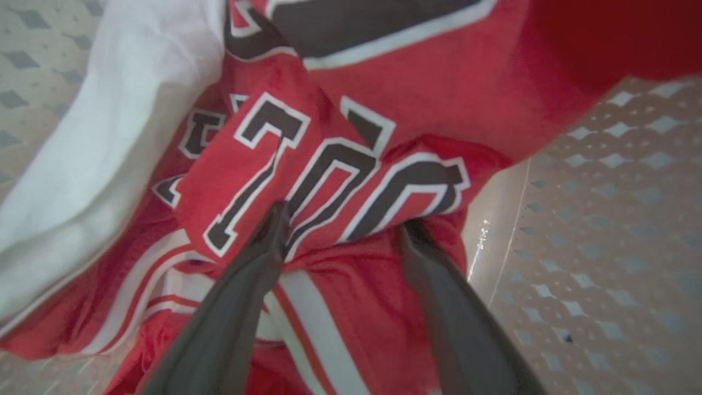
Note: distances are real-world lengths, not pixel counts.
| dist pixel (509, 290) to pixel (605, 321) | 4.4 centimetres. |
| front-most of pixel (564, 287), pixel (509, 290) | Pixel (564, 287). |
| pixel (605, 321) depth (from camera) | 8.6 centimetres. |
| camera-to-pixel (102, 44) distance | 9.0 centimetres. |
| pixel (573, 223) depth value | 10.6 centimetres. |
| depth to pixel (568, 309) | 10.0 centimetres. |
